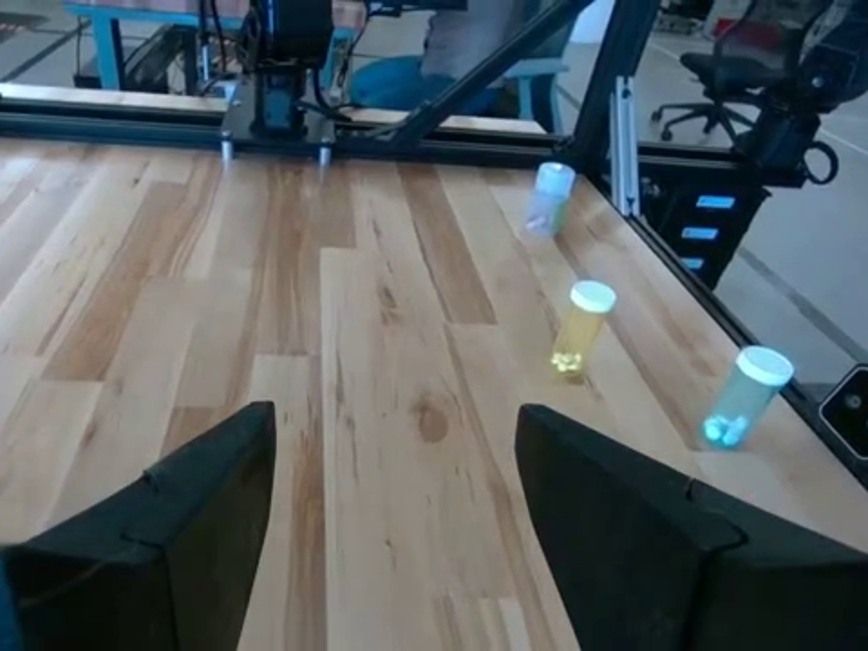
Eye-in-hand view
### Sweeping the pale bluish bottle at (758, 377) away from the yellow bottle at (594, 297) means moving it which way in the image, right or left?
1: right
2: left
1

### In standard image coordinates, is the x value of the pale bluish bottle at (758, 377) less than half the image width?
1: no
2: yes
1

